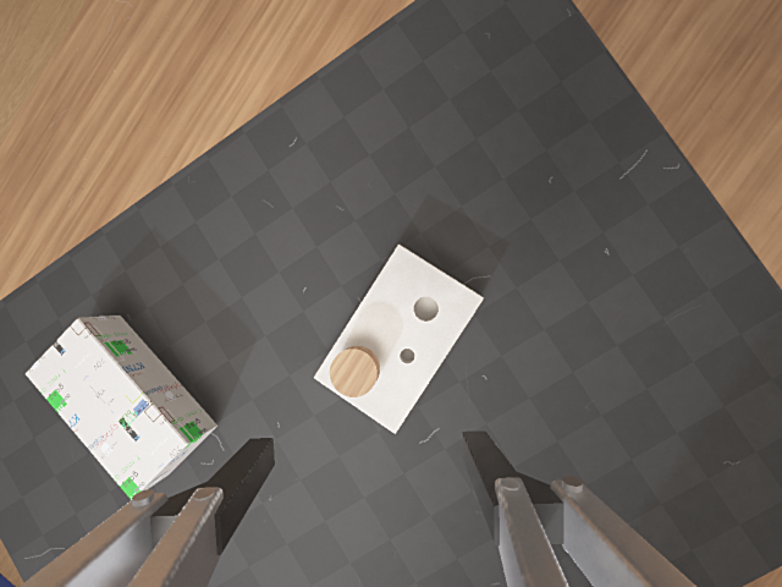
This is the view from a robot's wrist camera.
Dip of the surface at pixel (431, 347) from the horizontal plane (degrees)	0°
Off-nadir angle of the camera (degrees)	6°
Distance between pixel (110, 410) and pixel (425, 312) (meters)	0.208 m
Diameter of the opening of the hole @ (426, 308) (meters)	0.015 m
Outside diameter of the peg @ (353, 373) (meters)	0.028 m
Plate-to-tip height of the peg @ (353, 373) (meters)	0.014 m
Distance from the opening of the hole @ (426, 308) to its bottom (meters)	0.013 m
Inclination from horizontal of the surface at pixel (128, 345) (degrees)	90°
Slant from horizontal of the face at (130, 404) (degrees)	0°
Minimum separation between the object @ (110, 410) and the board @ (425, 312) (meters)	0.084 m
